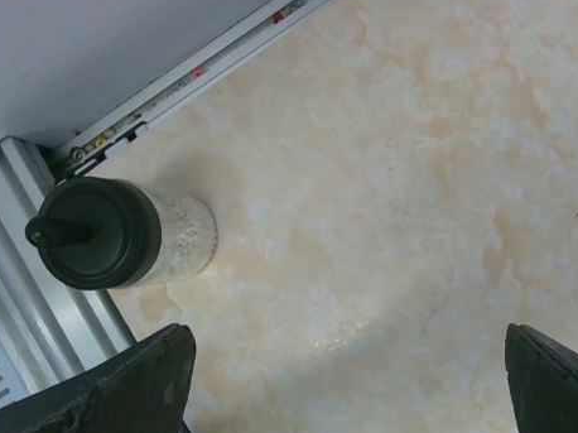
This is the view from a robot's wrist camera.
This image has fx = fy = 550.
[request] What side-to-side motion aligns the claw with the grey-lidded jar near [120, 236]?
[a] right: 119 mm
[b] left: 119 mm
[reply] b
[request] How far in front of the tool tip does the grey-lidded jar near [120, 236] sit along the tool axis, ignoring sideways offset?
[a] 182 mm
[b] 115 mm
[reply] b
